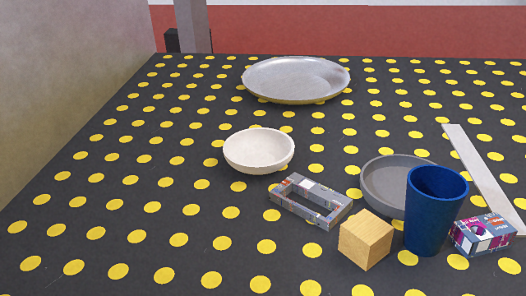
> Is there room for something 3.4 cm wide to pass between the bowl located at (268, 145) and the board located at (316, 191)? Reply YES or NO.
NO
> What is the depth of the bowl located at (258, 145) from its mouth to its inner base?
Approximately 3.0 cm
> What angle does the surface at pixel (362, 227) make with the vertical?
Approximately 90 degrees
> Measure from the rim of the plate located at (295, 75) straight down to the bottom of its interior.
Approximately 2.7 cm
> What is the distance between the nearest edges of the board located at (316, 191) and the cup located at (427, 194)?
Approximately 7.7 cm
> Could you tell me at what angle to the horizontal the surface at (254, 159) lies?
Approximately 0 degrees
